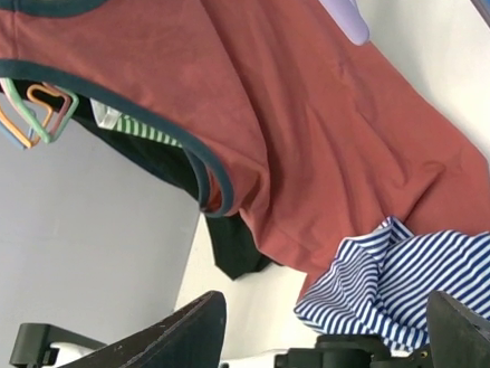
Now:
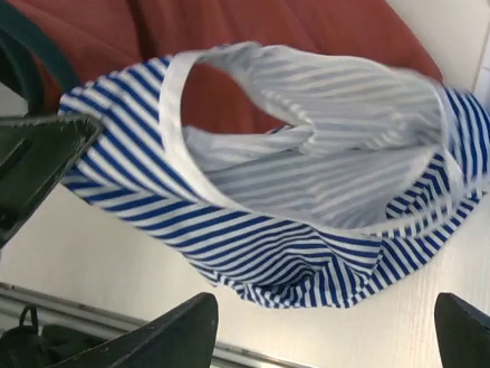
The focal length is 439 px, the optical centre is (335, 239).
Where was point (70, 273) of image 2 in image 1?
hidden
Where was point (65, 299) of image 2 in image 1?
hidden
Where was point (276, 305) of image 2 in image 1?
hidden
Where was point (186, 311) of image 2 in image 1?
on the gripper
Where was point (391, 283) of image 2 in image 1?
hidden
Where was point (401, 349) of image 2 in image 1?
out of view
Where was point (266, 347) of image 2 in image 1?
out of view
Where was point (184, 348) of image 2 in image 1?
on the gripper
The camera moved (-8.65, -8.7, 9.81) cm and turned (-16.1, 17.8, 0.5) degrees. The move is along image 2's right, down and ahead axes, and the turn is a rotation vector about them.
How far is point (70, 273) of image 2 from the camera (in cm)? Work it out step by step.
Match in image 1: hidden, so can't triangulate
Depth ≈ 61.4 cm
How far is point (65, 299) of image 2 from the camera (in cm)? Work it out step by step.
Match in image 1: hidden, so can't triangulate
Depth ≈ 61.5 cm
